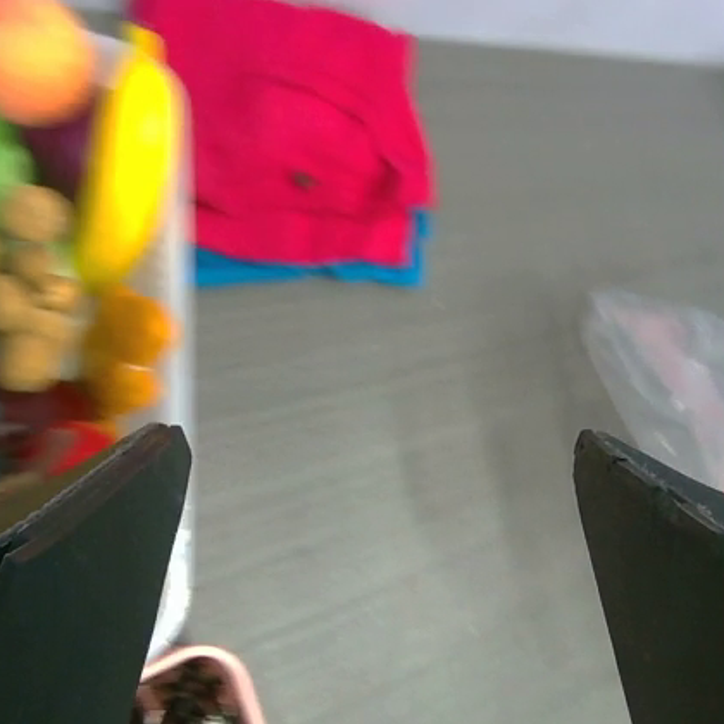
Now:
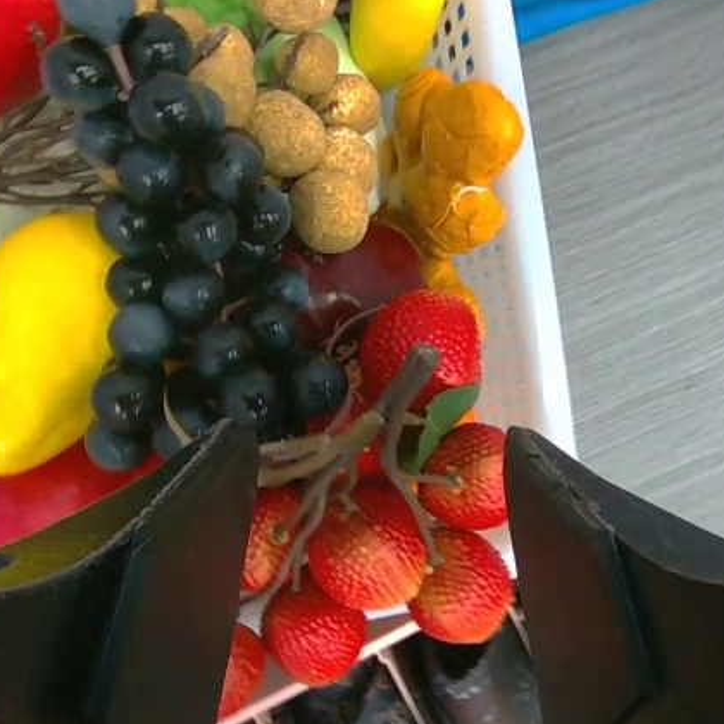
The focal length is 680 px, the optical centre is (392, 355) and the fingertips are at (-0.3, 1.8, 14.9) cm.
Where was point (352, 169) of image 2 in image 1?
[50, 339]
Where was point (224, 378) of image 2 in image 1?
out of view
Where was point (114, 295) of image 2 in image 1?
out of view
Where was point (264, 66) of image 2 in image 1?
out of view
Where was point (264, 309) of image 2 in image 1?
out of view
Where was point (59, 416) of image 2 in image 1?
out of view
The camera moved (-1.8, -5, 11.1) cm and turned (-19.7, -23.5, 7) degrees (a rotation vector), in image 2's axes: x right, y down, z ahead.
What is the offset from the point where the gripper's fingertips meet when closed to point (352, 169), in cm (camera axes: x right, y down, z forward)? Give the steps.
Match in image 1: (50, 339)
Lens distortion: small
Corrected for the turn = (50, 339) rotated by (19.7, 23.5, -7) degrees = (332, 131)
Parallax in y = 131 - 169 = -38 px
Pixels from centre = 131 - 355 = -224 px
Depth = (focal length × move down - pixels from centre × move ahead) / parallax = (680 × (-5) - (-224) × 11.1) / (-38) = (-3400 - (-2486.4)) / (-38) = -913.6 / (-38) = 24.0 cm
Right of the camera = (x - centre x) × depth / focal length = (352 - 392) × 24.0 / 680 = -1.4 cm
Down from the camera = (y - centre y) × depth / focal length = (169 - 355) × 24.0 / 680 = -6.6 cm
Offset = (right, down, depth) - fingertips = (-1.4, -6.6, 24.0) - (-0.3, 1.8, 14.9) = (-1.1, -8.4, 9.1) cm
If I closed now, would that point be between the fingertips? no
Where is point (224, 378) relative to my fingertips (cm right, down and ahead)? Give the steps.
Match in image 1: out of view, so can't triangulate
Estimated depth ≈ 18.1 cm
Right of the camera = (x - centre x) × depth / focal length = (224 - 392) × 18.1 / 680 = -4.5 cm
Down from the camera = (y - centre y) × depth / focal length = (378 - 355) × 18.1 / 680 = 0.6 cm
Offset = (right, down, depth) - fingertips = (-4.5, 0.6, 18.1) - (-0.3, 1.8, 14.9) = (-4.2, -1.2, 3.2) cm
If I closed now, would that point be between the fingertips? no
